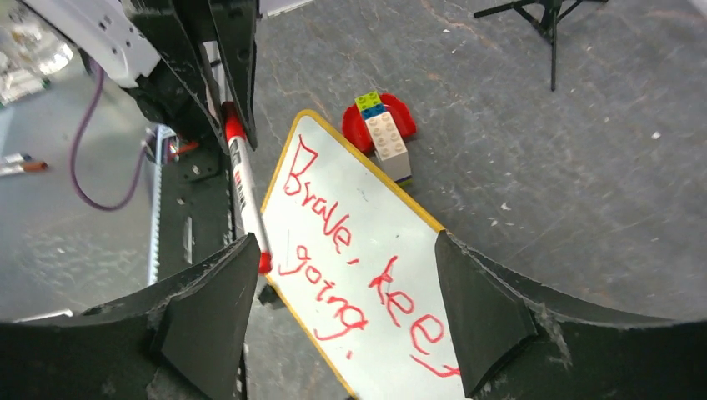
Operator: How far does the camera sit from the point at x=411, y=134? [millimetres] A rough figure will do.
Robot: Approximately 496 millimetres.
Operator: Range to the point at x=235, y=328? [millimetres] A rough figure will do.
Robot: 117 millimetres.
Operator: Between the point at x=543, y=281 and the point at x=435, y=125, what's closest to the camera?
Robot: Going with the point at x=543, y=281.
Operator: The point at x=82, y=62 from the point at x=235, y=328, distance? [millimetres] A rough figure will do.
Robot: 887 millimetres
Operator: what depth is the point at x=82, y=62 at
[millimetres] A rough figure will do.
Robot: The depth is 749 millimetres.
